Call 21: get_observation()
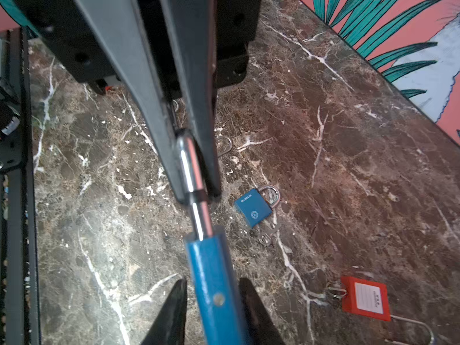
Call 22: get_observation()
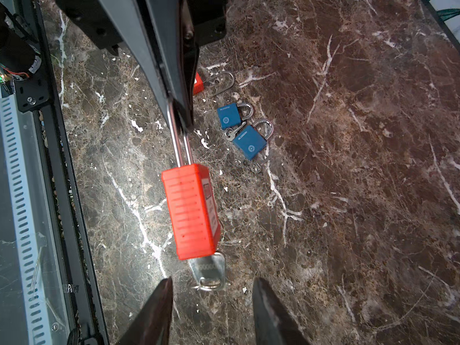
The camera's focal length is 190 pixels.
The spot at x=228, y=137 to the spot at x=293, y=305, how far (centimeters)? 26.8 centimeters
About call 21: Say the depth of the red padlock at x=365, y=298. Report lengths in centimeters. 25.4 centimeters
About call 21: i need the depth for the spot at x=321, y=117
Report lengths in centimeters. 39.9 centimeters
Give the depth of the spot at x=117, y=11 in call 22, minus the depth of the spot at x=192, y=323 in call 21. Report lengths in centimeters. -13.9 centimeters
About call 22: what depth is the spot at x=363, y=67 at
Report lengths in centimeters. 37.5 centimeters
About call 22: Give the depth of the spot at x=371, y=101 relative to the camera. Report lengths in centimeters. 36.2 centimeters
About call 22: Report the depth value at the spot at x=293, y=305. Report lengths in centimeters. 29.9 centimeters
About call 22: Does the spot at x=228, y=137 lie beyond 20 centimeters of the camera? Yes
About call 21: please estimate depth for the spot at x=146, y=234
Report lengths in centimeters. 27.9 centimeters
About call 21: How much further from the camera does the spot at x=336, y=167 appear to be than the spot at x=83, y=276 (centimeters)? 10.6 centimeters
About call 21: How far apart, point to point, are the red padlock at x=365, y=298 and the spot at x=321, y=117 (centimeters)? 28.5 centimeters
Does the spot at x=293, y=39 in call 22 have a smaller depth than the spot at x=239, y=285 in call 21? No
